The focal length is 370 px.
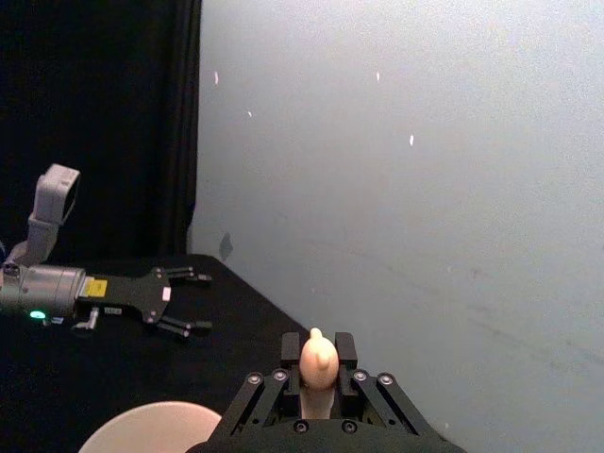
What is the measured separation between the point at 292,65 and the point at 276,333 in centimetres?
49.0

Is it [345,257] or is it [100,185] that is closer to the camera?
[345,257]

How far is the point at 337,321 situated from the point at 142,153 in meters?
0.701

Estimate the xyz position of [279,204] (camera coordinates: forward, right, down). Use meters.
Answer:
(0.740, -0.040, -0.044)

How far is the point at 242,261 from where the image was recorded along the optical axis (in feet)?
2.834

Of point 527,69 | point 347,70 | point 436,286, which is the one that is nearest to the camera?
point 527,69

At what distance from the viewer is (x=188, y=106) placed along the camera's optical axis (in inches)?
39.24

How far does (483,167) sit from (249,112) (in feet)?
1.766

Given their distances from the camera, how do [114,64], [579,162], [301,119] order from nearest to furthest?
[579,162], [301,119], [114,64]

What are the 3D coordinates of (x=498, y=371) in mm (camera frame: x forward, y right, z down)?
(418, 225, 164)

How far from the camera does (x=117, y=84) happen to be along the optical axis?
908 mm

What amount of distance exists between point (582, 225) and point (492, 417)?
0.239m

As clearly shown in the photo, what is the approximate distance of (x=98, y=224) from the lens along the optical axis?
3.158ft

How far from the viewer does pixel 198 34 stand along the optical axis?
0.979 metres

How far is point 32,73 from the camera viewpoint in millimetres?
804

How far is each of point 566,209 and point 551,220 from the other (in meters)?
0.017

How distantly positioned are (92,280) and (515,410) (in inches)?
19.58

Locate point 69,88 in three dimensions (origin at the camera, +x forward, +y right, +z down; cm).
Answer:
(85.1, -53.3, -32.0)

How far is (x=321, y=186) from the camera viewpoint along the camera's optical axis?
2.106 ft

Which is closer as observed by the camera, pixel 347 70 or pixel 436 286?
pixel 436 286

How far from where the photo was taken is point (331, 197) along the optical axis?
2.047 feet

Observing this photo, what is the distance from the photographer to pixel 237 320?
0.676 metres

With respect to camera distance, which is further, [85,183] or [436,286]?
[85,183]
